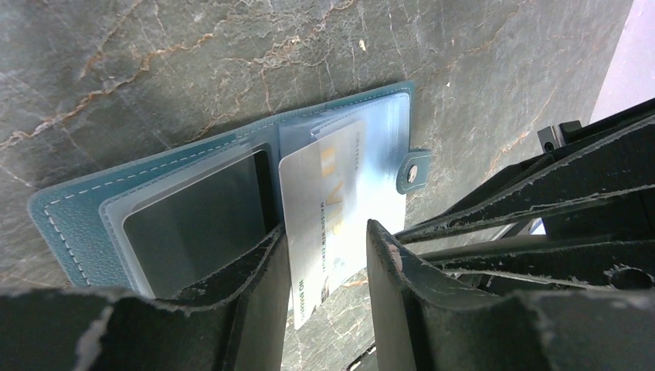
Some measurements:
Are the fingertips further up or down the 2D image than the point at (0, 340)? Up.
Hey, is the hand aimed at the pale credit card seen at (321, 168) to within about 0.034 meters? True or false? True.
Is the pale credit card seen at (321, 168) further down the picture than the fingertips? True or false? False.
